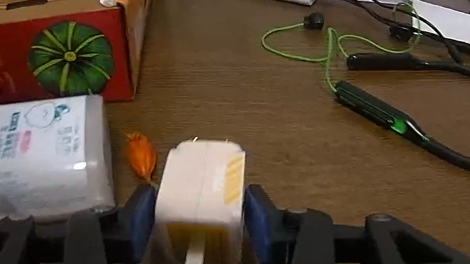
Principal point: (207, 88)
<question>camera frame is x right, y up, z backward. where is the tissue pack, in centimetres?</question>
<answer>(-7.4, -2.3, -15.8)</answer>
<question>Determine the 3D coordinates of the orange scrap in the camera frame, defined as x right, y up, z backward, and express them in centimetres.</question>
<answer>(-3.2, -2.8, -19.8)</answer>
